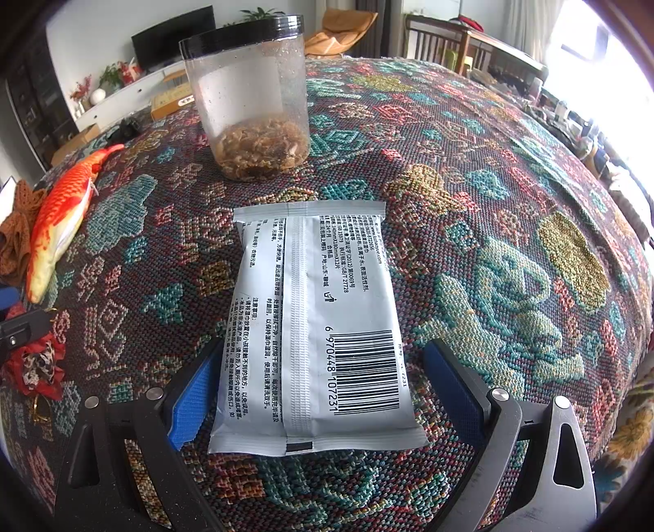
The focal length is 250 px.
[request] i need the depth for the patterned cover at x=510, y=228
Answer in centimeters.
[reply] roughly 15.5 centimeters
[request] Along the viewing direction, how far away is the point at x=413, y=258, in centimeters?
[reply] roughly 13.9 centimeters
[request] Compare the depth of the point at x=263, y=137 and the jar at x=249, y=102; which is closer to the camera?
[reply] the jar at x=249, y=102
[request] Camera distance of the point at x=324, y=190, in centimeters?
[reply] roughly 17.1 centimeters
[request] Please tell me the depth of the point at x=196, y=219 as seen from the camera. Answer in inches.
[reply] roughly 6.4 inches
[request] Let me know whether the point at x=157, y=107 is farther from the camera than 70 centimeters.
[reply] no
